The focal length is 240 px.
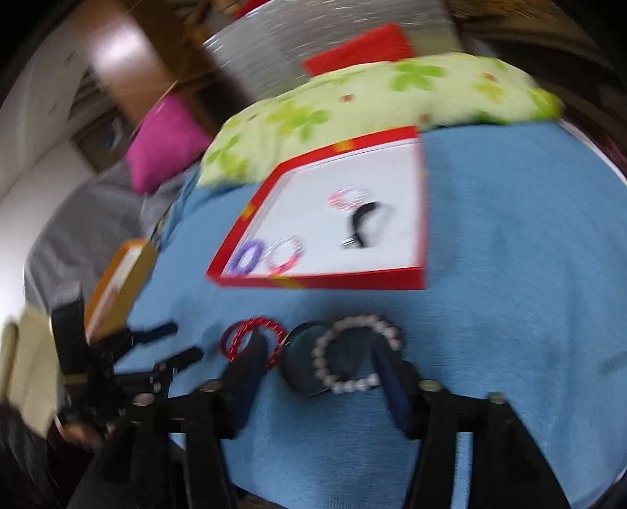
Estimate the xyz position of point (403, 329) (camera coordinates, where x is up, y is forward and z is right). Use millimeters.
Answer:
(-40, 171, 64)

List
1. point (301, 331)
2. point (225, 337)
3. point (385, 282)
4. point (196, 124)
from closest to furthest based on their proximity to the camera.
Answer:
1. point (385, 282)
2. point (301, 331)
3. point (225, 337)
4. point (196, 124)

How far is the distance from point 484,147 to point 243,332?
0.41 metres

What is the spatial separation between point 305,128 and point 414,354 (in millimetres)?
434

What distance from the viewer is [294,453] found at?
14.9cm

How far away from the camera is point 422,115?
0.997ft

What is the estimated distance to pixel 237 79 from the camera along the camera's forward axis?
0.78m

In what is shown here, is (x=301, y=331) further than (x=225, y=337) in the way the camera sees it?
No

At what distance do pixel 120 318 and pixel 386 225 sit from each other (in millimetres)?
633

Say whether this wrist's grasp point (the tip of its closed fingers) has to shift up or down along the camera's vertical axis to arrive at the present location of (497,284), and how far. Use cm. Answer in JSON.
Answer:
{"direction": "up", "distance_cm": 3.0}

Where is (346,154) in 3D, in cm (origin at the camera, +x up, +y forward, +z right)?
(20.4, 36.5, 4.7)

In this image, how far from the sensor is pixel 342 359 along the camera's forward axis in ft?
0.58

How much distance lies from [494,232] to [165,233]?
76.6 centimetres

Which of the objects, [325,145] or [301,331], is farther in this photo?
[325,145]

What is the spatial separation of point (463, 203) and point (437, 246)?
0.07m

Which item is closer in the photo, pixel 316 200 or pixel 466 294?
pixel 466 294

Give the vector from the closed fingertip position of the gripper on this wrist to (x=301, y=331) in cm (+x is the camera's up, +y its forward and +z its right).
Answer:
(-1.3, 8.1, -1.6)

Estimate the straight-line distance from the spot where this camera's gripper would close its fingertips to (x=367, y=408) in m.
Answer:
0.07

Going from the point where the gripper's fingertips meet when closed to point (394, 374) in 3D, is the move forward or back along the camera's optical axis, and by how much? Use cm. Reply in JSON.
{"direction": "back", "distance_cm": 4.4}

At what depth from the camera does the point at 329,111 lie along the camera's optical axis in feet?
1.21

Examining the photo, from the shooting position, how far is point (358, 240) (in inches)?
9.13

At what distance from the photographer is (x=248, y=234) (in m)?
0.36

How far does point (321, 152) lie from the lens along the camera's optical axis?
38.0 cm

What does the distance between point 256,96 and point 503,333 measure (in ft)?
3.99

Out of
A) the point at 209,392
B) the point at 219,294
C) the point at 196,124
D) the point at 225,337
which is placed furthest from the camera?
the point at 196,124

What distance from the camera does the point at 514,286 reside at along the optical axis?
5.61 inches

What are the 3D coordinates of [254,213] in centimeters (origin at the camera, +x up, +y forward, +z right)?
(10.3, 37.7, -10.4)
